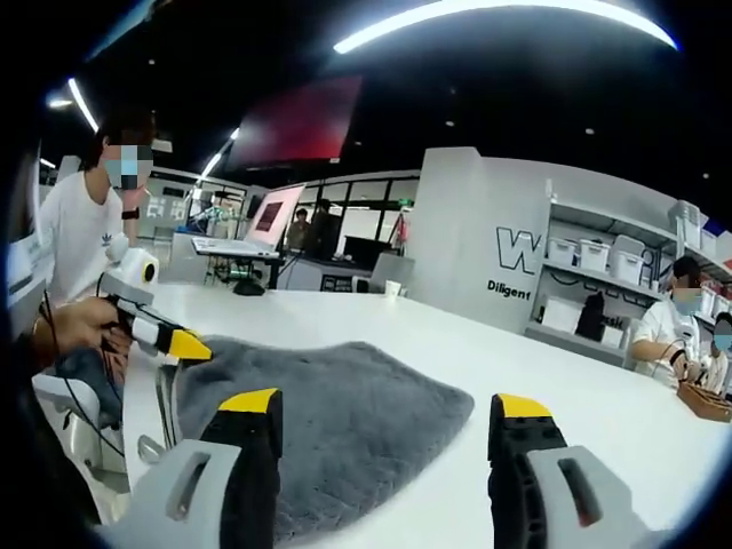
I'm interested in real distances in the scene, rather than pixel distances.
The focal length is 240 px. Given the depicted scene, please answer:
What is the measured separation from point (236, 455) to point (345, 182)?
17.694ft

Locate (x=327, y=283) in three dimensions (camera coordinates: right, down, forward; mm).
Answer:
(-532, -37, 2521)

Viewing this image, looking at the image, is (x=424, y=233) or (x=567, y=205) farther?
(x=424, y=233)

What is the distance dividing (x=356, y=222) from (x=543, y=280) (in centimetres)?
352.4

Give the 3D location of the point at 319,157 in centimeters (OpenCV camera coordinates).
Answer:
(-17.1, -38.0, 62.3)

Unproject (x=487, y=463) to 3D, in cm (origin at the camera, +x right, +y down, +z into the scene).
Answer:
(11.8, 19.2, 18.9)

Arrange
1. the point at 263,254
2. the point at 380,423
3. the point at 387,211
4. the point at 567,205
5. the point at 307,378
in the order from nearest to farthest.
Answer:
the point at 380,423 → the point at 307,378 → the point at 263,254 → the point at 567,205 → the point at 387,211

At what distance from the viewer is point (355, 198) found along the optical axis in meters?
4.706

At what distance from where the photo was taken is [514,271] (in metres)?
2.434

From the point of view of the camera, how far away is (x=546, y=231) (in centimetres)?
168.9

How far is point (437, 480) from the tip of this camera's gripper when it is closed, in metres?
0.138

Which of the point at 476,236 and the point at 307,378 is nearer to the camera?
the point at 307,378

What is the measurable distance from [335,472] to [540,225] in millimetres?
2930

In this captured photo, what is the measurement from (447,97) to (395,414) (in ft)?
8.988

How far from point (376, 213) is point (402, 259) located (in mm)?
1920

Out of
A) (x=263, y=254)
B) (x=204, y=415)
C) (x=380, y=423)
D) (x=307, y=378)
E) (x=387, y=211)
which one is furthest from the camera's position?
(x=387, y=211)

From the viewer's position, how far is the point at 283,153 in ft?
2.208

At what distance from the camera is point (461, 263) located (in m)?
2.803

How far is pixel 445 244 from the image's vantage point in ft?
9.193

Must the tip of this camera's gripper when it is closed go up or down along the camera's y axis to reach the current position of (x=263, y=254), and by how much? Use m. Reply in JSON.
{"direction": "up", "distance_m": 0.151}

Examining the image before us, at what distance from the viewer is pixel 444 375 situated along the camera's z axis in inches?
16.43

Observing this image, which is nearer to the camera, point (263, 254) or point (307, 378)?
point (307, 378)

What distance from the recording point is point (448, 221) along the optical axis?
278.0 centimetres

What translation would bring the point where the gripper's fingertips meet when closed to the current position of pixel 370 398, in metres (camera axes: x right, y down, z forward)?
(-0.021, 0.079, 0.140)

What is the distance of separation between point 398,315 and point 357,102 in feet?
2.426

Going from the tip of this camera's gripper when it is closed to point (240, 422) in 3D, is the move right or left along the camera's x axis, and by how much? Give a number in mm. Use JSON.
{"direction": "left", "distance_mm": 62}

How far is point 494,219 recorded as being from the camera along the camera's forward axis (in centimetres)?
257.6
